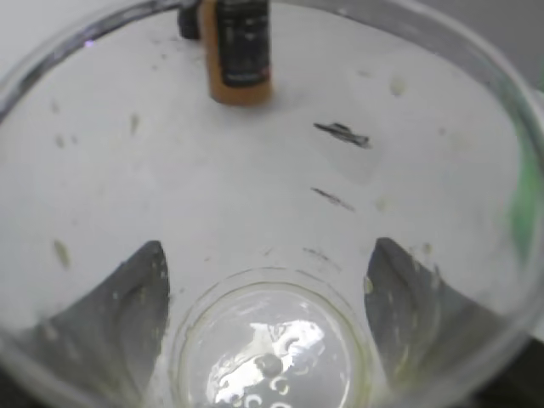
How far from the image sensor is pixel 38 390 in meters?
0.057

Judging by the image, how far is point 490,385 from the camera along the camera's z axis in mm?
65

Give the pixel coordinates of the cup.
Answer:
(273, 339)

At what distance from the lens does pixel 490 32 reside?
345 mm

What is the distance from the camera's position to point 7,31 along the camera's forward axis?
28.6 cm
